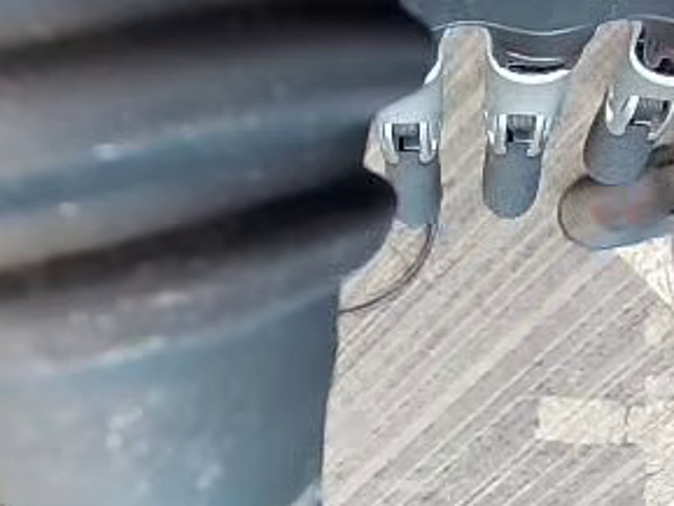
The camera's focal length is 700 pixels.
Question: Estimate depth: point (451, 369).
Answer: 64 cm.

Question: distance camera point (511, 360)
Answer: 63 cm.

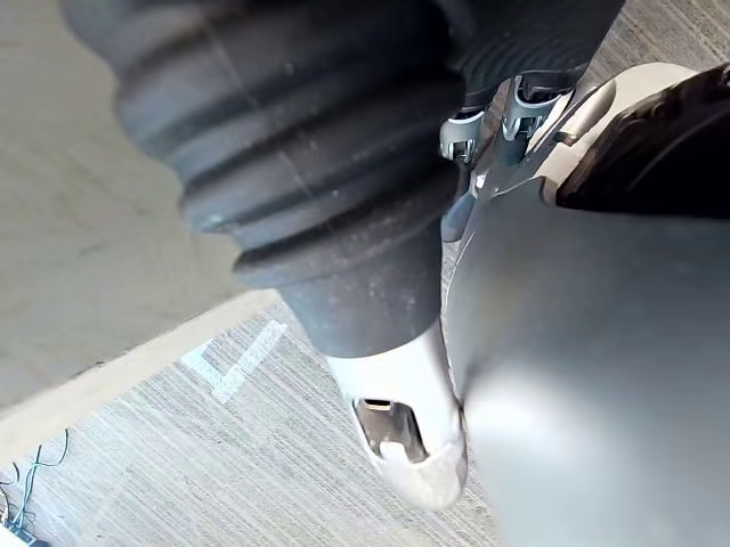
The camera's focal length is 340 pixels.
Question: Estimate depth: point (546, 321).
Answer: 7 cm.

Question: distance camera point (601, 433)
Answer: 6 cm.

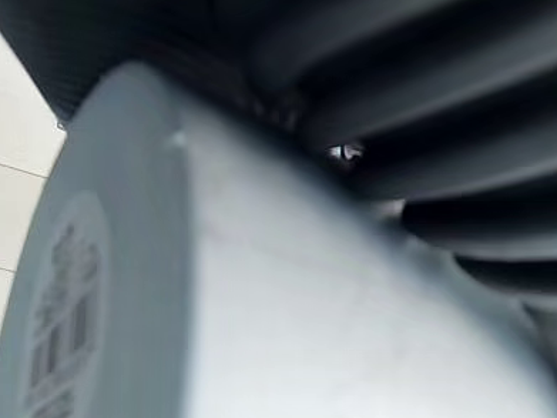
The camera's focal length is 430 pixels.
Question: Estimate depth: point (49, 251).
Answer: 8 cm.

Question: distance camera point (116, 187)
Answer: 7 cm.

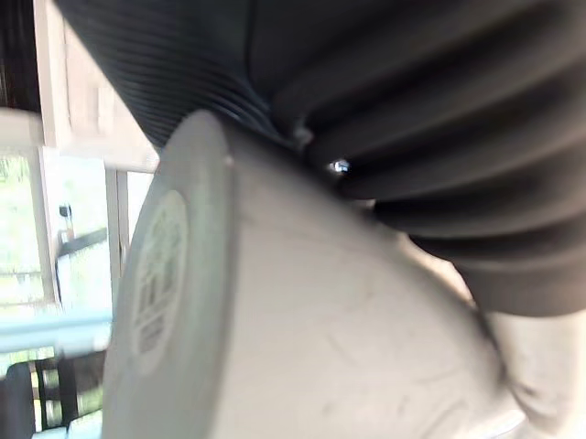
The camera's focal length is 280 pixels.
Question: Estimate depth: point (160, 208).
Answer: 7 cm.

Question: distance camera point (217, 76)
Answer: 6 cm.

